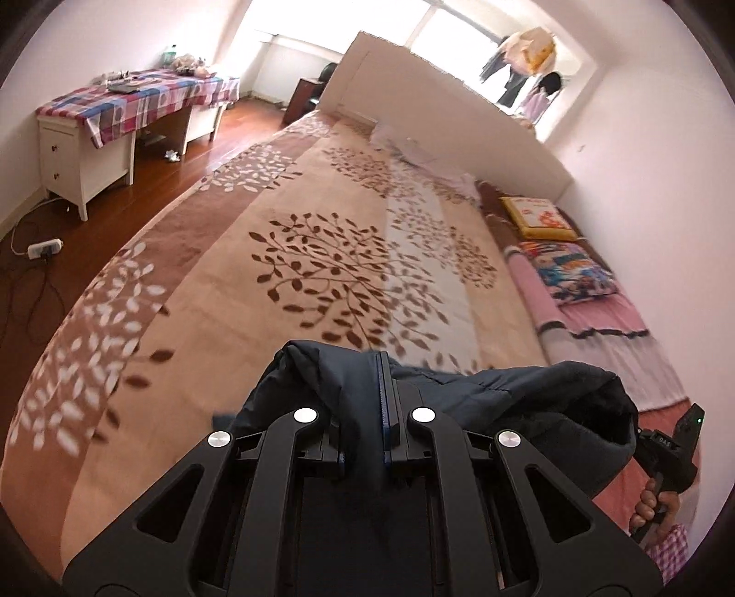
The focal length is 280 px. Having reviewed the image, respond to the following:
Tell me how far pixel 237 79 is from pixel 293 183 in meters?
1.413

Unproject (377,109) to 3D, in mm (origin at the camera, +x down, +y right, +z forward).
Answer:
(-1080, 83, 1392)

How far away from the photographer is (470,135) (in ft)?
4.657

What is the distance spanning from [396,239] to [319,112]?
1150mm

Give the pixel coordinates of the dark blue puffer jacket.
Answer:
(528, 404)

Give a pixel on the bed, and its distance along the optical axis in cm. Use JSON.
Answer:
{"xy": [207, 322], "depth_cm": 33.4}

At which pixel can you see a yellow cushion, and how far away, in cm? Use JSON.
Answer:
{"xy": [538, 218], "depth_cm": 123.1}

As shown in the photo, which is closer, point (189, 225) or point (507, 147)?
point (189, 225)

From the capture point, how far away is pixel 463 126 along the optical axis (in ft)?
4.567

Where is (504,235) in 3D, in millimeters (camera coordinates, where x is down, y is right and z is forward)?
(-264, 643, 1148)

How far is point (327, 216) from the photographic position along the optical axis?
0.642 m

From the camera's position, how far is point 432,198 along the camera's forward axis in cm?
111.4

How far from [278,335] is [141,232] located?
31.6 cm

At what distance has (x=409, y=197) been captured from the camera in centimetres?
98.2

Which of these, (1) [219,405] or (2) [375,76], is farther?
(2) [375,76]

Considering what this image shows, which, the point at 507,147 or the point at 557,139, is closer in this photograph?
the point at 507,147

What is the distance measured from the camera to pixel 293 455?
6.3cm

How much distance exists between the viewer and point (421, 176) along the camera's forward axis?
1281mm

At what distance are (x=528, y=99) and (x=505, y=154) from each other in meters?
0.946

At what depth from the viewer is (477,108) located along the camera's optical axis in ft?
4.294

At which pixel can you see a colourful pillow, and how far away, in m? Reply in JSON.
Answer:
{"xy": [572, 273], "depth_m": 0.879}
